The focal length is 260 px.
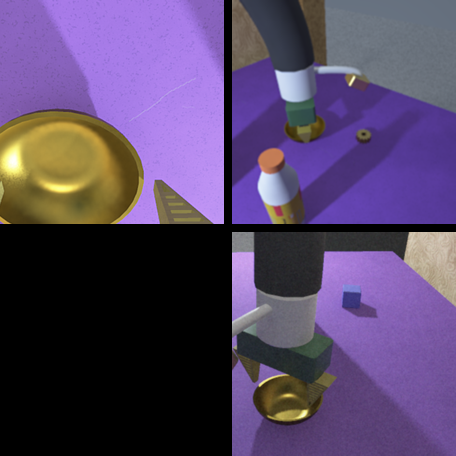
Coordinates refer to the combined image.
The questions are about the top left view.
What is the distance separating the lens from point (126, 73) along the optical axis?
0.498 ft

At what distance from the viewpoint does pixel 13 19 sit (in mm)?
131

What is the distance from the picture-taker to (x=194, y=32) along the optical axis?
14.3 centimetres

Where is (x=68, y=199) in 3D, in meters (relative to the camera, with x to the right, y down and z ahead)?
(-0.032, 0.063, 0.185)

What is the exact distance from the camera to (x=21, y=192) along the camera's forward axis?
0.570 ft

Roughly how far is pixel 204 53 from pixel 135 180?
0.281ft

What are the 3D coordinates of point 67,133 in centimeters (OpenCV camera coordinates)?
(-2.9, 1.4, 16.4)

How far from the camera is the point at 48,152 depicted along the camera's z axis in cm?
17.0

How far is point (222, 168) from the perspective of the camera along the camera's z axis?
195mm

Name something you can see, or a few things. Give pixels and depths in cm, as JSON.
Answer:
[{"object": "bowl", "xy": [60, 173], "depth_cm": 18.0}]

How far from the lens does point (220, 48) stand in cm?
14.9

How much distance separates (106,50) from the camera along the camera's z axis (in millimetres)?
144
